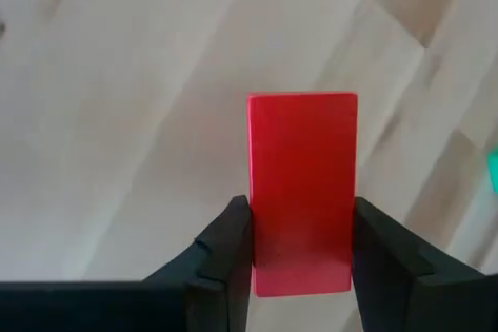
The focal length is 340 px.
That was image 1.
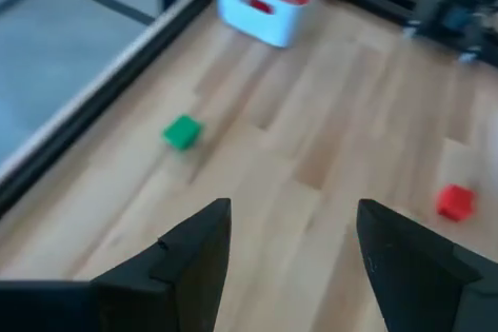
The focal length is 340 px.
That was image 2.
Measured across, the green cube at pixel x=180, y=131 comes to 4cm.
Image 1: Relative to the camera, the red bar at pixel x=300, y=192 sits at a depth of 9cm.
